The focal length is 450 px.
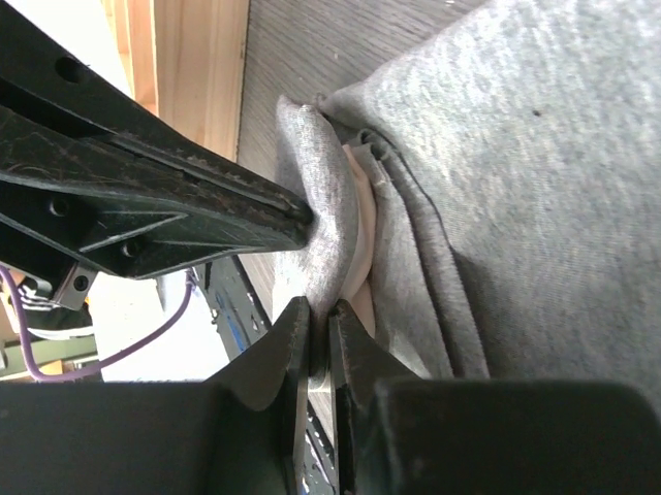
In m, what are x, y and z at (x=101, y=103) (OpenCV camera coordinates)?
(-0.066, -0.041, 0.128)

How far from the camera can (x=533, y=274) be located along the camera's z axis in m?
0.105

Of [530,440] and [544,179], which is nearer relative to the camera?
[530,440]

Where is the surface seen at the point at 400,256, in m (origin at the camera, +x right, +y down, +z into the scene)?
(0.021, 0.003, 0.136)

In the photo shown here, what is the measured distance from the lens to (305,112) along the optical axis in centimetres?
14.5

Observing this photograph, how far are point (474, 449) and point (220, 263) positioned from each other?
0.364m

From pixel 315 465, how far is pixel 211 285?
211mm

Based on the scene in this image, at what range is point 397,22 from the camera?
0.442 ft

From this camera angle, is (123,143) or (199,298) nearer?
(123,143)

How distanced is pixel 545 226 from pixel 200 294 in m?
0.426

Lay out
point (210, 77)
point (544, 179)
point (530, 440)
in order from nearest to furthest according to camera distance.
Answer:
point (530, 440), point (544, 179), point (210, 77)

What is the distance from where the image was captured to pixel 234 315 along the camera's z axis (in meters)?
0.366

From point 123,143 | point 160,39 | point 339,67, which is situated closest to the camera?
point 123,143

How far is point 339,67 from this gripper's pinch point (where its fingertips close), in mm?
90

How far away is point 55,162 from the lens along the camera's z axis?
0.120 metres

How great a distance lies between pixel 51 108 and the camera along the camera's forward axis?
123mm

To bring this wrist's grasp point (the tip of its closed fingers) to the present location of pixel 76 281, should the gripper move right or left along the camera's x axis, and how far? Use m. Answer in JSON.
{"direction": "left", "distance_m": 0.092}

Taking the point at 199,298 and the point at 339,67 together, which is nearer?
the point at 339,67

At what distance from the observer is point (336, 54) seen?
0.169 meters

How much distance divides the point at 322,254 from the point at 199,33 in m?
0.166

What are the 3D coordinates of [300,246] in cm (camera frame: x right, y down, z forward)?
(-1.0, 0.0, 14.2)

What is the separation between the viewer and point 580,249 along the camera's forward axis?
9.4 cm

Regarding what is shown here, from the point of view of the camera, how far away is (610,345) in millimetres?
91

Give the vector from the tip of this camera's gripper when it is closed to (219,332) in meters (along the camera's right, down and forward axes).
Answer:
(-0.098, 0.059, 0.261)

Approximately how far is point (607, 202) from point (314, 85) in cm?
13.1

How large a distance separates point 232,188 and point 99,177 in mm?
36

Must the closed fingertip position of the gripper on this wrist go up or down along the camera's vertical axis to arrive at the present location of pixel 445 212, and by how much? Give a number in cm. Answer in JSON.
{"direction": "up", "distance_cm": 3.0}
